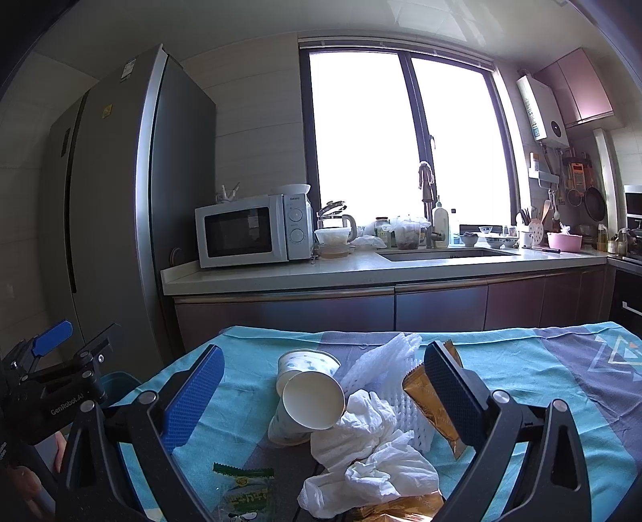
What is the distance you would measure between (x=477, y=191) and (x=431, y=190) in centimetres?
67.9

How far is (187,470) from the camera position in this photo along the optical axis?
0.532 ft

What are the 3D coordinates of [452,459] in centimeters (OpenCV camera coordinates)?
(12.4, 17.3, 16.4)

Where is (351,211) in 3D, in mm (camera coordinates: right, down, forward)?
(160, -374, 1330)

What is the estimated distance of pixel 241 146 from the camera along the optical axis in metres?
1.156

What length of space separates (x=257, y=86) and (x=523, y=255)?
162.8 centimetres

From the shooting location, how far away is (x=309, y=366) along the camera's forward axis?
11.71 inches

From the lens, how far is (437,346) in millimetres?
98

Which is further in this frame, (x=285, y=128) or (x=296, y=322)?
(x=285, y=128)

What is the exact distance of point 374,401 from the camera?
205 mm

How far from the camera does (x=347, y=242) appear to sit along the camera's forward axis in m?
1.020

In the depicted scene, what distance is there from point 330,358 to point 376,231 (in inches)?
40.32

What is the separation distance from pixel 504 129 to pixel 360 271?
5.515 ft

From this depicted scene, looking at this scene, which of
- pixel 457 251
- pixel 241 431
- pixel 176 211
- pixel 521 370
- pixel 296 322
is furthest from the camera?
pixel 457 251

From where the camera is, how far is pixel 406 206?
132.4 cm

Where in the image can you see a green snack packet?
(245, 490)

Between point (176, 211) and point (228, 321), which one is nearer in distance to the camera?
point (228, 321)

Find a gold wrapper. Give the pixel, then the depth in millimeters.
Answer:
(431, 406), 192 millimeters

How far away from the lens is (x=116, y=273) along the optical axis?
621 mm
